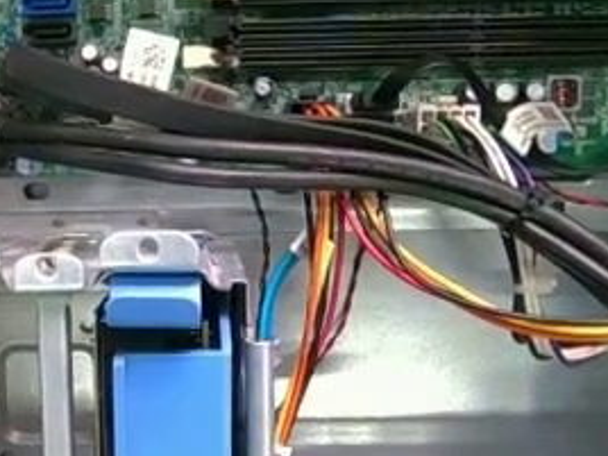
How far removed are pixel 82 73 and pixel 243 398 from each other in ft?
0.326

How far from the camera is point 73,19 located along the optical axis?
0.929ft

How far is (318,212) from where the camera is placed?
0.803 feet

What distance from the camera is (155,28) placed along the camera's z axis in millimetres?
291

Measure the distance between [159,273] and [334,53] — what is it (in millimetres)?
152

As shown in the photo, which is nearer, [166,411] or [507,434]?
[166,411]

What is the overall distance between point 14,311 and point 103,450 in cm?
16.1

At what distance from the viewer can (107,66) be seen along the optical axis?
28.2cm

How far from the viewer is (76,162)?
9.07 inches

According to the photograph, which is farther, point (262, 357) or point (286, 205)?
point (286, 205)

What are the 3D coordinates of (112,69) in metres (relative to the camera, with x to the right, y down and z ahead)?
(-0.060, -0.050, 0.282)

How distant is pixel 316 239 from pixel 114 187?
90 mm

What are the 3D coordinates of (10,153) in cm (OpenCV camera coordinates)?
(-8.0, -2.1, 24.0)

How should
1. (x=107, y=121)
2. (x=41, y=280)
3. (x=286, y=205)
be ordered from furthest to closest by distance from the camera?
1. (x=286, y=205)
2. (x=107, y=121)
3. (x=41, y=280)

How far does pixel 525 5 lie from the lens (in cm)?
30.1

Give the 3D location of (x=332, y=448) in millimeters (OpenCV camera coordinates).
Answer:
(10, 79, 323)

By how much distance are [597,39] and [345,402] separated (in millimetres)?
144

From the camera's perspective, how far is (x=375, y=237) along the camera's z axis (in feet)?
0.790

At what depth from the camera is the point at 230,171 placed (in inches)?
8.96

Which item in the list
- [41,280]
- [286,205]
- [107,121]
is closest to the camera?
[41,280]

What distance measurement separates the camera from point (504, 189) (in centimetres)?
24.3

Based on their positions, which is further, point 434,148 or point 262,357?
point 434,148

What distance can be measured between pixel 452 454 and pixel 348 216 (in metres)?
0.128
